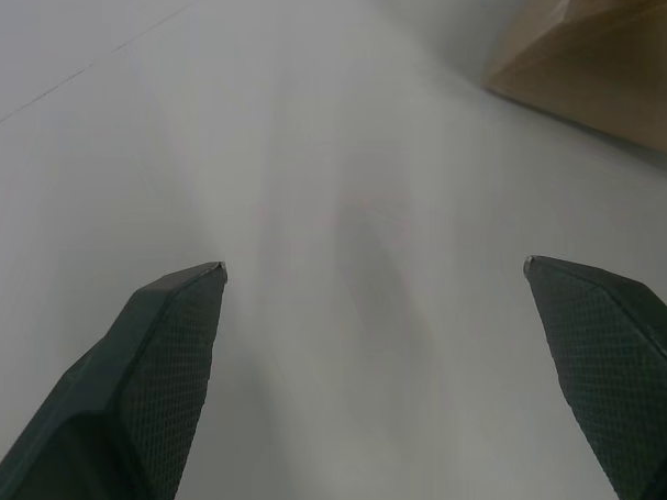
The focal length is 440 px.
<question>I need to know if pixel column 269, row 264 is closer than 0.077 meters to the camera. True or false?</question>
<answer>false</answer>
<question>Pixel column 400, row 62 farther than pixel column 652, row 335 by?</question>
<answer>about 0.116 meters</answer>
<question>How far from the camera would you say pixel column 195, row 268 is?</question>
<answer>about 0.095 meters</answer>
<question>which one is more distant pixel column 149, row 429 or pixel column 471, row 97</question>
<answer>pixel column 471, row 97</answer>
<question>Estimate the true distance between pixel column 652, row 335 and pixel column 269, row 264.</question>
<answer>about 0.111 meters</answer>
<question>Find the depth of pixel column 368, row 152.</question>
<answer>about 0.163 meters</answer>
